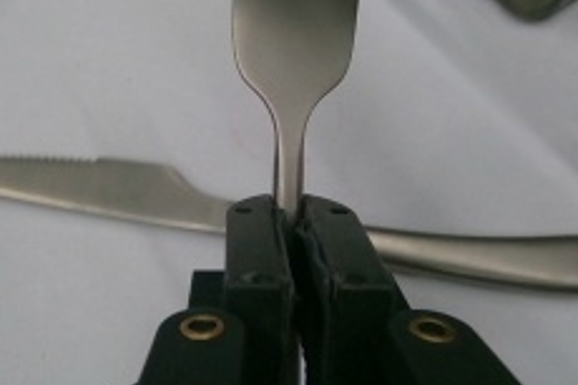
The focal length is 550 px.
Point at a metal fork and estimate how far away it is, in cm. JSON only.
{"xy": [295, 3], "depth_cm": 10.8}
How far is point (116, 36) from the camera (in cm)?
21.5
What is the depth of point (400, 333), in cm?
6.8
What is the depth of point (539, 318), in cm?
15.6
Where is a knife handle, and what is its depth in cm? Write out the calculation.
Pixel: (566, 262)
Edge pixels: (491, 281), (493, 238)
Size in pixels = sqrt((493 - 491)^2 + (281 - 238)^2) = 43 px
Physical size: about 1.3 cm
Depth = focal length * physical size / size in pixels = 550 * 1.3 / 43 = 16.6 cm
